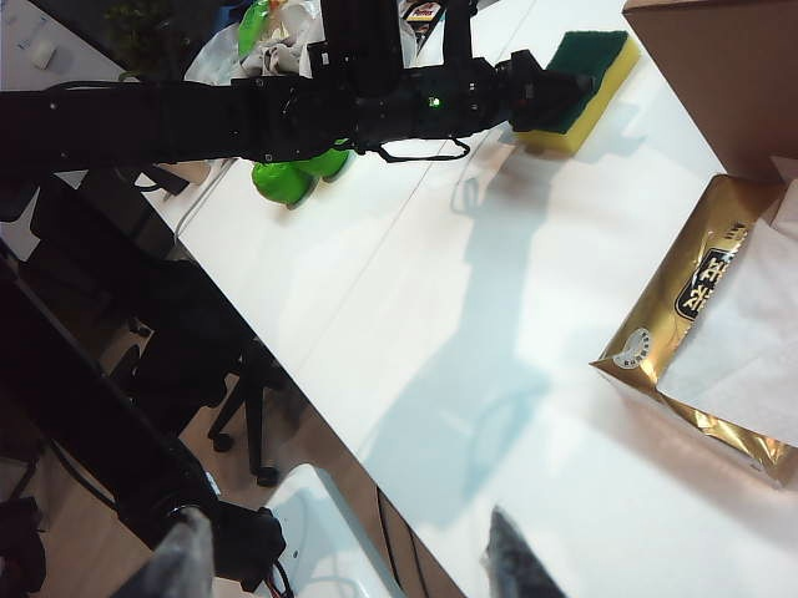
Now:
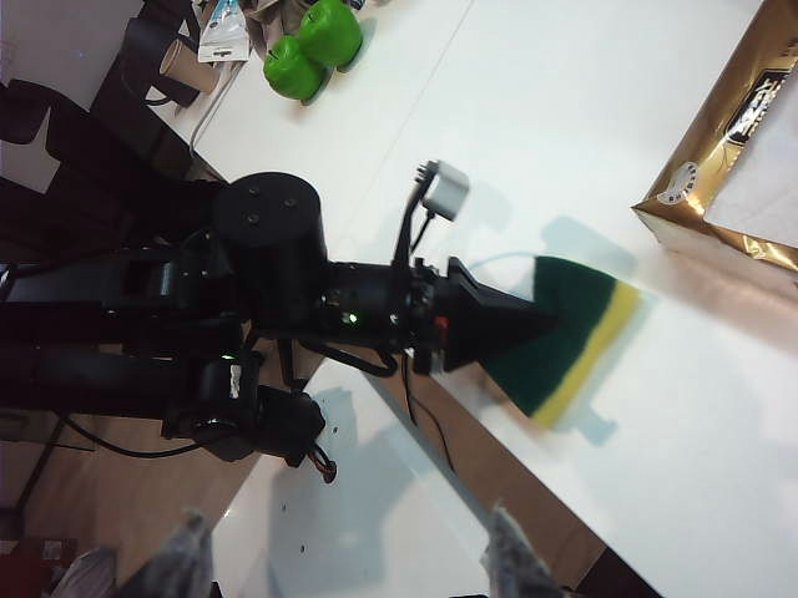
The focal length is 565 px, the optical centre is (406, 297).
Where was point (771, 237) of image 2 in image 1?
[721, 414]
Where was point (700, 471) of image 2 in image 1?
out of view
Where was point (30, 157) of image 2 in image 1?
[15, 225]
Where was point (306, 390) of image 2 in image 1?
[269, 504]
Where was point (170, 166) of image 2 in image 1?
[155, 240]
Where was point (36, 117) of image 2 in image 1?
[25, 197]
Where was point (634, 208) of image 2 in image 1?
[591, 365]
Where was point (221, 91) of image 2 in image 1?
[210, 184]
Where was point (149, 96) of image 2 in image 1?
[139, 182]
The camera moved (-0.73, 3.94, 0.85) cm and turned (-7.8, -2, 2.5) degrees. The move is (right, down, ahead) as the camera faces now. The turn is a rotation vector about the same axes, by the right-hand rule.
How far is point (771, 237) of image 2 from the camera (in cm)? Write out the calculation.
Match in image 1: (721, 414)
Lens distortion: small
Without the rotation = (721, 414) rotated by (7.8, 2, -2.5) degrees = (745, 323)
Disparity in y = 323 − 237 = 86 px
Pixels from centre = 323 − 297 = 26 px
Depth = (focal length × move down − pixels from centre × move ahead) / disparity = (565 × 3.94 − 26 × 0.85) / 86 = (2226.1 − 22.1) / 86 = 2204 / 86 = 25.6 cm
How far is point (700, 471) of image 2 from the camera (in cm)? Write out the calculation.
Match in image 1: out of view, so can't triangulate
Depth by eye ≈ 29.9 cm
